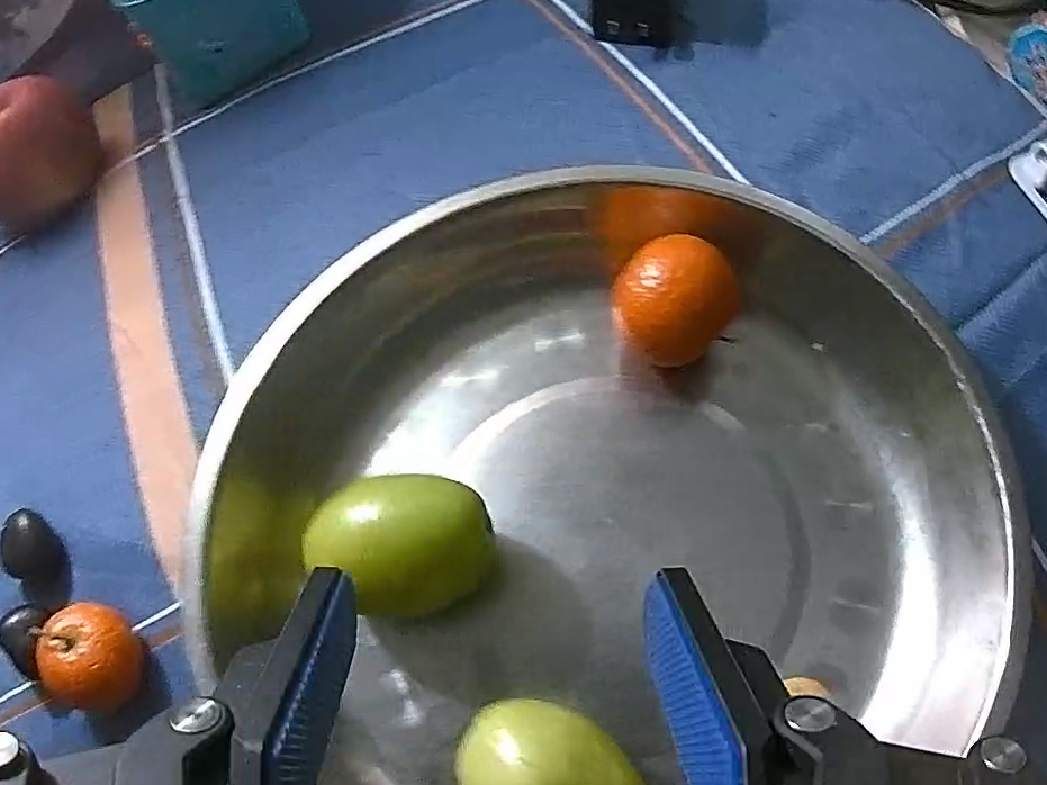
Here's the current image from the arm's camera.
**If this photo were printed as a transparency, would the metal bowl at [830, 469] appear on the left or right when viewed face-up? Return JSON.**
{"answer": "right"}

**Would cropping away the left half of this picture keep the part of the metal bowl at [830, 469] in view? Return JSON.**
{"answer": "yes"}

